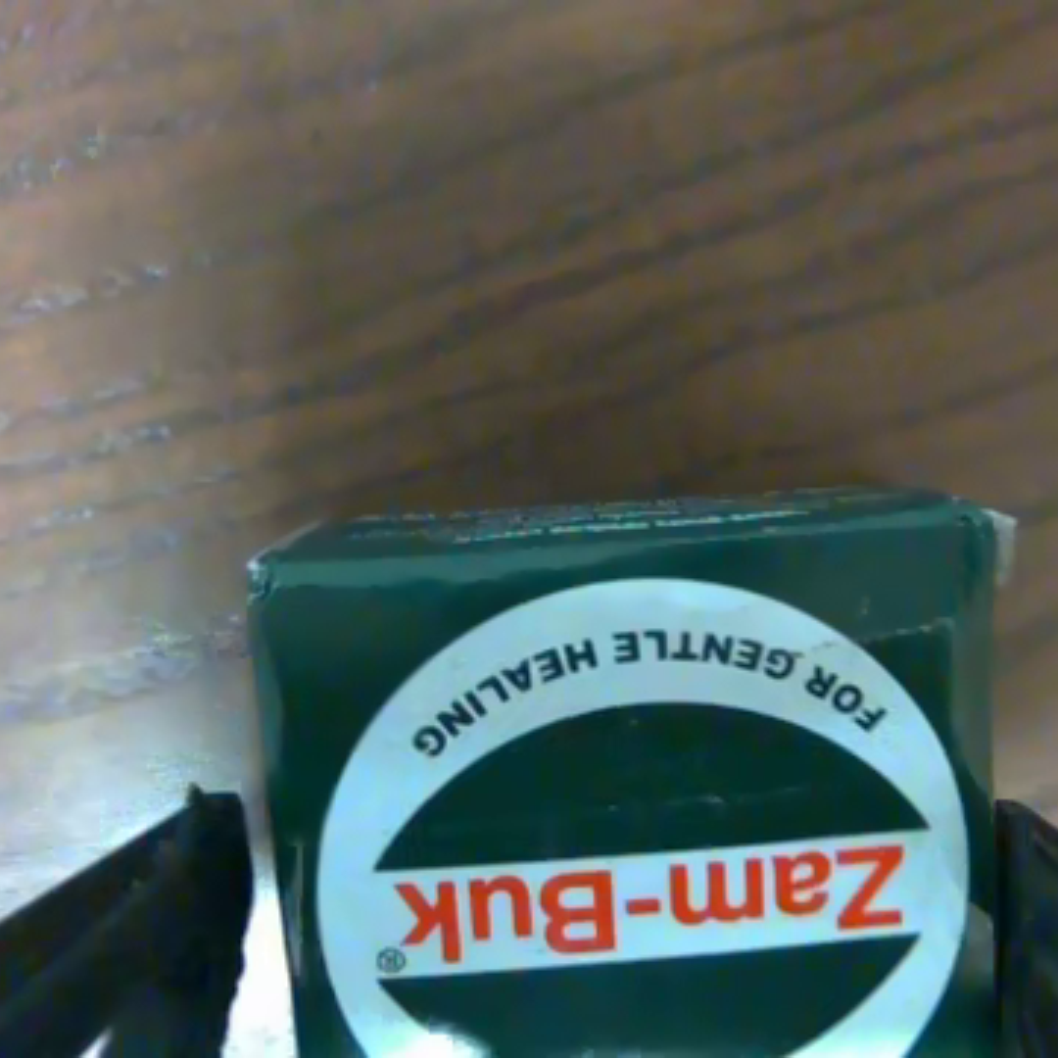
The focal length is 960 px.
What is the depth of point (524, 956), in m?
0.078
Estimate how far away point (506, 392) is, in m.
0.100
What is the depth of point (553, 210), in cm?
9.8
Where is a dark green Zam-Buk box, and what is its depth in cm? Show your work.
Position in the image: (627, 706)
Edge pixels: (268, 772), (988, 772)
Size in the image = 988 - 268 = 720 px
Real size ≈ 6.0 cm
Depth = focal length * real size / size in the image = 960 * 6.0 / 720 = 8.0 cm
